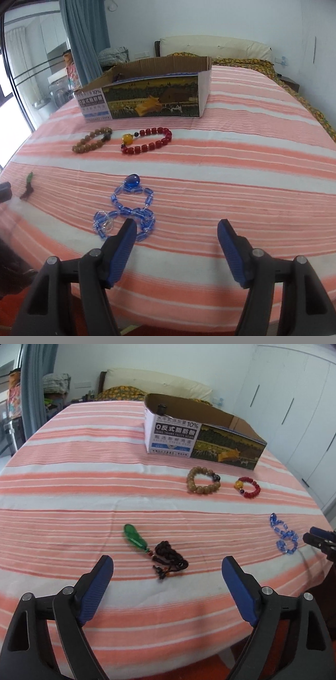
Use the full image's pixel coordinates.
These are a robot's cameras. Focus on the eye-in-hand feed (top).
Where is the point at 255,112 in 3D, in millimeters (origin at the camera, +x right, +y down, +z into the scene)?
(178, -118, 279)

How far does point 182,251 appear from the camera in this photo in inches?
4.87

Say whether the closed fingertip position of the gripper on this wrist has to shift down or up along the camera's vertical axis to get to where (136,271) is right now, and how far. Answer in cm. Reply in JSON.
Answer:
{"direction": "down", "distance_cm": 4.3}

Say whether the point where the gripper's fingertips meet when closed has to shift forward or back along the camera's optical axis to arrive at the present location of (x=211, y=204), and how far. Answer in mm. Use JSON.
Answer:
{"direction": "forward", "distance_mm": 28}

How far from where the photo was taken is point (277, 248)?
0.350ft

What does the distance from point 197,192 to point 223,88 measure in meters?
0.35

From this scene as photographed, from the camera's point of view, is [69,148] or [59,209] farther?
[69,148]

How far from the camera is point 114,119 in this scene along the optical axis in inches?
12.74

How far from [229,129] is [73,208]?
258 millimetres

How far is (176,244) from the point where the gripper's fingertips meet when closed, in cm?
2.3

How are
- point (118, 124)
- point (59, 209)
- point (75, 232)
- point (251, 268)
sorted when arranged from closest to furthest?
point (251, 268) → point (75, 232) → point (59, 209) → point (118, 124)

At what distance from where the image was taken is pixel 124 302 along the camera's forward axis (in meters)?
0.09

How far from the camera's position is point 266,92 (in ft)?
1.19

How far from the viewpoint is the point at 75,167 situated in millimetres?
229

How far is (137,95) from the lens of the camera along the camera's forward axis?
0.27m

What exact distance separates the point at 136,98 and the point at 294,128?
1.023ft

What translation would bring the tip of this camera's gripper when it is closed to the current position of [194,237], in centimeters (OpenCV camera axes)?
(1.5, 1.7, 0.6)

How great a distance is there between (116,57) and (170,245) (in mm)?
2615

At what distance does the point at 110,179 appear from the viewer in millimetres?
198

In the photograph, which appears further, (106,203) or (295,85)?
(295,85)

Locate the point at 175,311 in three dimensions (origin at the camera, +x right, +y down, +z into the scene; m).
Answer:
(0.004, 0.111, 0.086)

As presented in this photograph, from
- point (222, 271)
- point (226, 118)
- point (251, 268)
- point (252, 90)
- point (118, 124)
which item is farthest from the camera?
point (252, 90)

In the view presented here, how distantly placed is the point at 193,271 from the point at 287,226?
105mm

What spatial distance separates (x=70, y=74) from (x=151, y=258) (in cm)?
222.1

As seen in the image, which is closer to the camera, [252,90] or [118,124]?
[118,124]

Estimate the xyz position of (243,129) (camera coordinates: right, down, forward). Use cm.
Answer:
(12.7, -6.7, 24.1)

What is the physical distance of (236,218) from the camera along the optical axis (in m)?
0.14
